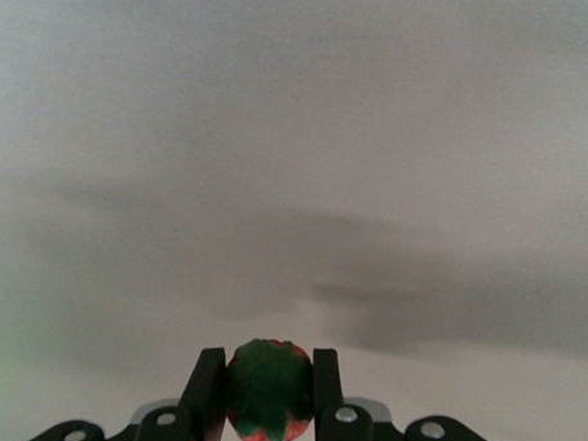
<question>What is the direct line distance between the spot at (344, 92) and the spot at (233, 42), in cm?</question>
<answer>That's roughly 3.9 cm.</answer>
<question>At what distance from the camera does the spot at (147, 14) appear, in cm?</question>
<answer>Roughly 16.2 cm.</answer>
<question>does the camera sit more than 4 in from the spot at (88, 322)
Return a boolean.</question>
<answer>True</answer>
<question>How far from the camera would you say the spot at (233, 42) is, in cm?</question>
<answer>Depth: 15.8 cm.</answer>
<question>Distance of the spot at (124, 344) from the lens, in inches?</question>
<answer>It's about 10.2 in away.</answer>
